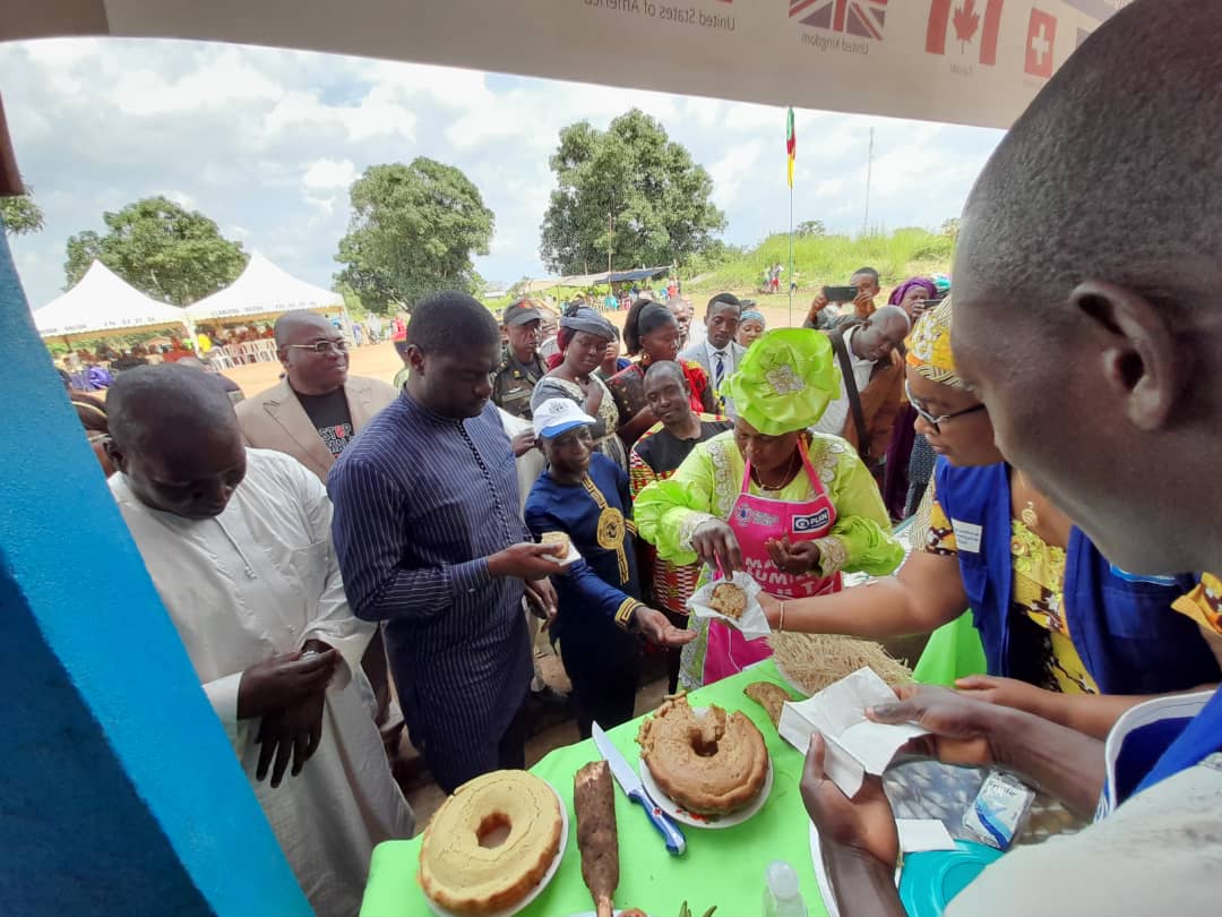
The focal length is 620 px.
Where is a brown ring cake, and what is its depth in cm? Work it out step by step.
Pixel: (704, 757)
Endpoints: (642, 723), (762, 786)
Size in the image = sqrt((762 - 642)^2 + (786 - 723)^2) = 136 px
True size: about 23.8 cm
Distance = focal length * true size / size in the image = 620 * 23.8 / 136 = 108.5 cm
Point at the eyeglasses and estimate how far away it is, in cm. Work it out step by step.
Pixel: (941, 418)
Endpoints: (908, 402), (982, 410)
Size in the image = sqrt((982 - 908)^2 + (410 - 402)^2) = 74 px
True size: about 15.1 cm
Distance = focal length * true size / size in the image = 620 * 15.1 / 74 = 126.5 cm
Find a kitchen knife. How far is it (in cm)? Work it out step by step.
Pixel: (639, 793)
Endpoints: (592, 728), (682, 851)
Size in the image = sqrt((682 - 592)^2 + (851 - 728)^2) = 152 px
True size: about 26.4 cm
Distance = focal length * true size / size in the image = 620 * 26.4 / 152 = 107.7 cm
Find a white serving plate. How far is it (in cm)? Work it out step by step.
Pixel: (699, 819)
Endpoints: (645, 790), (763, 807)
Size in the image = sqrt((763 - 645)^2 + (807 - 790)^2) = 119 px
True size: about 19.7 cm
Distance = focal length * true size / size in the image = 620 * 19.7 / 119 = 102.6 cm
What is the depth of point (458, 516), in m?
1.544
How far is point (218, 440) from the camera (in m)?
1.240
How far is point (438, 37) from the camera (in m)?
1.144
